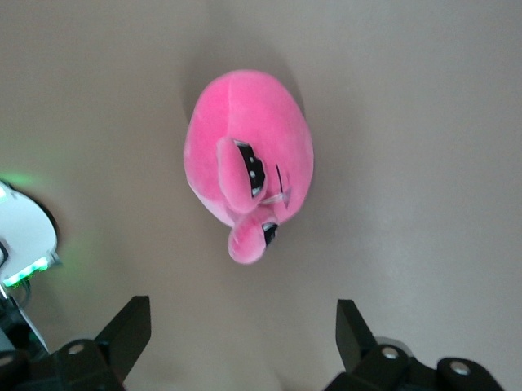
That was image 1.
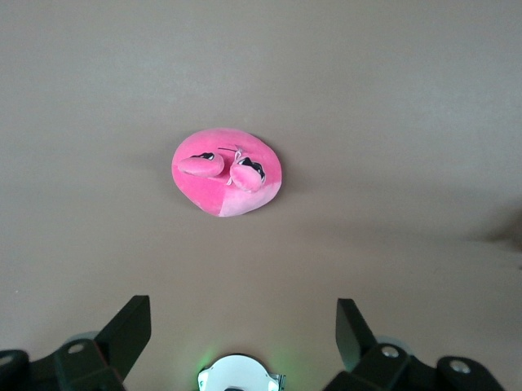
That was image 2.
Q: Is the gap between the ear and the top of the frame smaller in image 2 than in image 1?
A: Yes.
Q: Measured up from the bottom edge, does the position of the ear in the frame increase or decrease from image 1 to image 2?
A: Increase.
